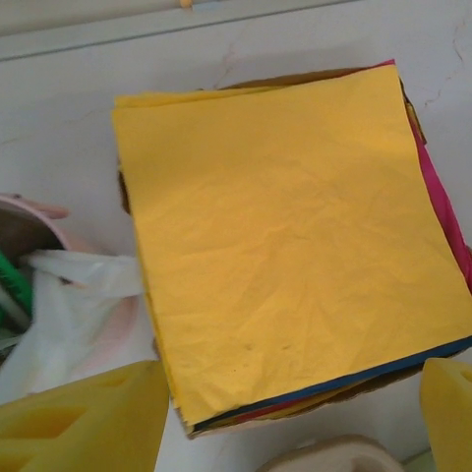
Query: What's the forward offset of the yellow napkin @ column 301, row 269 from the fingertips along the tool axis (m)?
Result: Around 0.145 m
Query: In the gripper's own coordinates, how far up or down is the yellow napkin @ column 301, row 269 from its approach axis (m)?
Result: 0.055 m down
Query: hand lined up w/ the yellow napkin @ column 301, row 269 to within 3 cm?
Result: No
